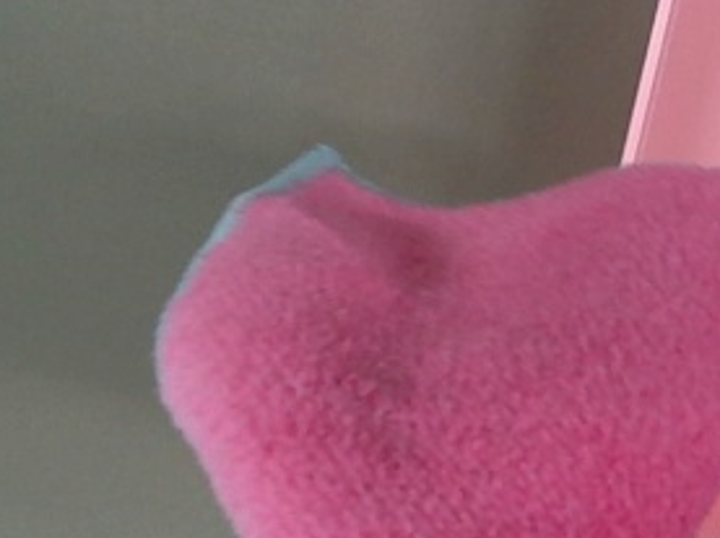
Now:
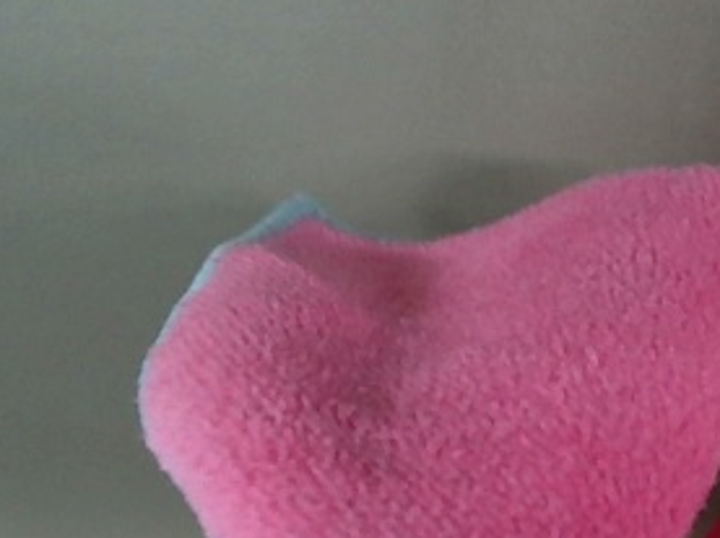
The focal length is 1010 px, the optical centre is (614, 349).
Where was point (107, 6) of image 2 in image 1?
out of view
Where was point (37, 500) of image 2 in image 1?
out of view
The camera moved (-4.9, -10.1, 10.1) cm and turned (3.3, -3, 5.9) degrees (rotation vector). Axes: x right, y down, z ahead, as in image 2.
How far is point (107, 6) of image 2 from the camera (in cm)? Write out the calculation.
Same point in image 1: out of view, so can't triangulate
Depth by eye: about 29.6 cm
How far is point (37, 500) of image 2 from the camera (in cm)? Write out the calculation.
Same point in image 1: out of view, so can't triangulate
Depth by eye: about 34.9 cm
